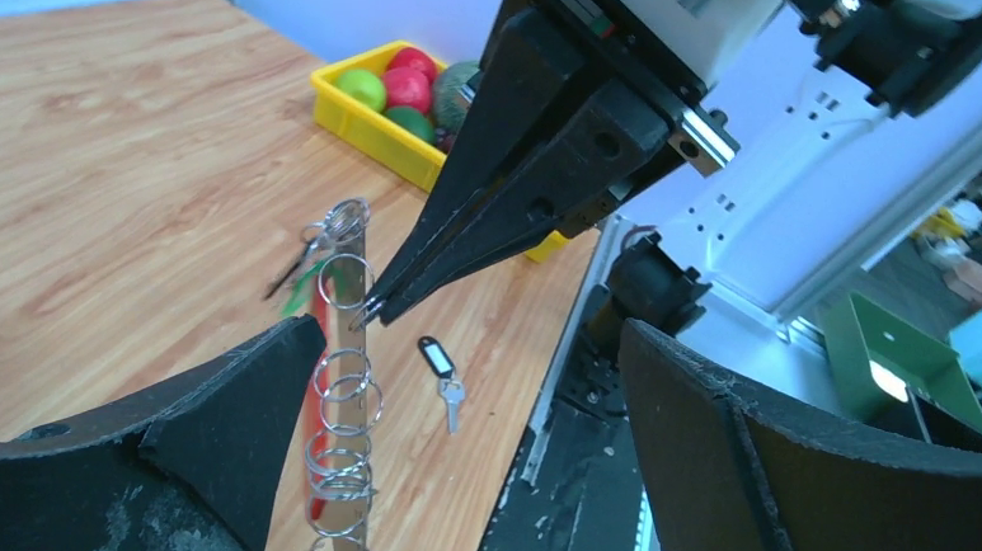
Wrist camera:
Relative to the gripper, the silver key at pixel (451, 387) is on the left.
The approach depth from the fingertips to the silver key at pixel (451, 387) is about 14 centimeters.
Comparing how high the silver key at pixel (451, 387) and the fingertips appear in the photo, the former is lower.
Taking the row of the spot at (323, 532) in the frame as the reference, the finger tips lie above it.
